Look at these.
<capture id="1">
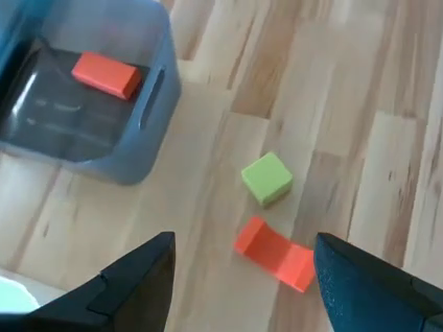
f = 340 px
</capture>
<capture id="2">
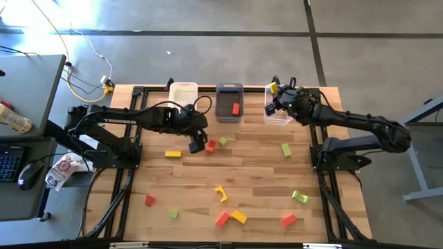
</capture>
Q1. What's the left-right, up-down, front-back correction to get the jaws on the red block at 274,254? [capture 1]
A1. Right: 1.3 inches, down: 3.2 inches and forward: 5.3 inches

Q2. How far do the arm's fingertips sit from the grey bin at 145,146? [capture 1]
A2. 7.4 inches

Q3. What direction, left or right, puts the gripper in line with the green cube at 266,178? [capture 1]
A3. Right

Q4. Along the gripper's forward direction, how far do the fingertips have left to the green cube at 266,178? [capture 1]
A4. 6.2 inches

